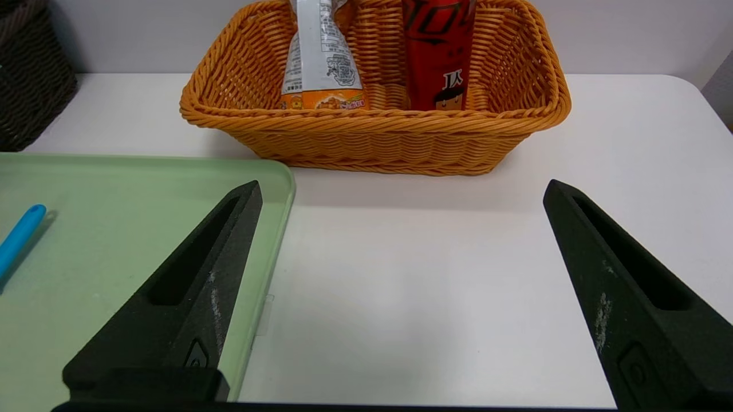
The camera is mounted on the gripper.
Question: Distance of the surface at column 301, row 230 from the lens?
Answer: 0.312 m

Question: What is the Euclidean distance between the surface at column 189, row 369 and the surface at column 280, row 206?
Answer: 0.269 m

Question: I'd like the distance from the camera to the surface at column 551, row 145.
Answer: 0.358 m

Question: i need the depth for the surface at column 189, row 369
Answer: 0.063 m

